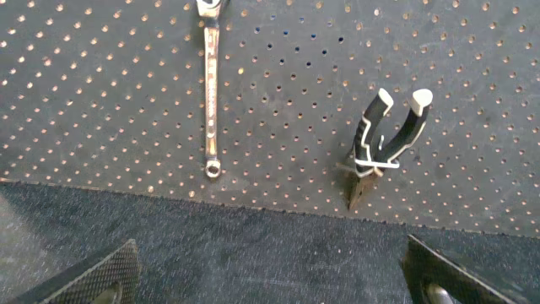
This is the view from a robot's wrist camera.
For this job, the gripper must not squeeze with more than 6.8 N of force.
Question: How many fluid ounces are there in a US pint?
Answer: There are 16 US fluid ounces in a US pint.

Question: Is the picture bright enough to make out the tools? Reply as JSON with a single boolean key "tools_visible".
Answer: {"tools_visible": true}

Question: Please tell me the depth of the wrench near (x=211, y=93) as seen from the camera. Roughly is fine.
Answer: 28 cm

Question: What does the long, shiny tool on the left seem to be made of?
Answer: Polished metal

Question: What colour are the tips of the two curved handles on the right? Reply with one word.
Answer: White

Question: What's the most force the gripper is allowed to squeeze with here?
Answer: 6.8 N

